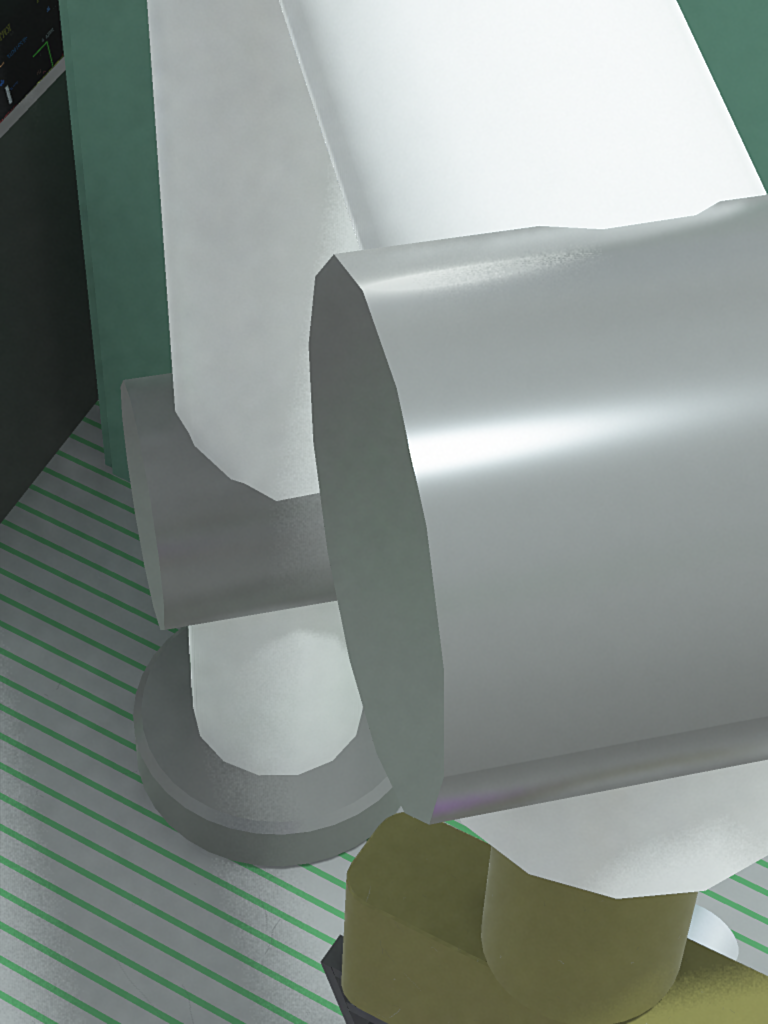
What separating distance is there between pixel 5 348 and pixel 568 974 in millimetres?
614

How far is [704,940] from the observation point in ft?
2.02

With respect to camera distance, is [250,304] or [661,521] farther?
[250,304]

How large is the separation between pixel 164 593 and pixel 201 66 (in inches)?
8.70

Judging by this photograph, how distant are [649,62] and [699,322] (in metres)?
0.07

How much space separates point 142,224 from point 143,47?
0.10 m

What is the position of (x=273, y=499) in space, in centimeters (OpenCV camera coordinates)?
(-4.2, -0.5, 76.7)

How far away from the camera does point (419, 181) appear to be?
1.235ft

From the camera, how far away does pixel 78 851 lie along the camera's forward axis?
919mm

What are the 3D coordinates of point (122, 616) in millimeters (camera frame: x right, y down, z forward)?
(-130, 52, 1007)

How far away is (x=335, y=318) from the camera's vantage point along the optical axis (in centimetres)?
35.9

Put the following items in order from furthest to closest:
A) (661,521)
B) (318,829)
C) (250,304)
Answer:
(318,829) → (250,304) → (661,521)

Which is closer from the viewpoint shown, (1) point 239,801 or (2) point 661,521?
(2) point 661,521

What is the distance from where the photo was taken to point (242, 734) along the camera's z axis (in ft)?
2.92

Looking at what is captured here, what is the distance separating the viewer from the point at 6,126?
909 millimetres

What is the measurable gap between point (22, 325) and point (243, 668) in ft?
0.78

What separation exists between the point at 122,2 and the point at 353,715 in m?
0.32

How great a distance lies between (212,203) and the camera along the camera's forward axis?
671 mm

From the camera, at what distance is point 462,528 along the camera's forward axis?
0.31m

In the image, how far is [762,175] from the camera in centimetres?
71.8

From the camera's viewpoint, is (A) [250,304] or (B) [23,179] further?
(B) [23,179]

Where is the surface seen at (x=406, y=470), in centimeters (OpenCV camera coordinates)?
(0.4, -0.7, 31.8)

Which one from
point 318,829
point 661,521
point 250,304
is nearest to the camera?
point 661,521
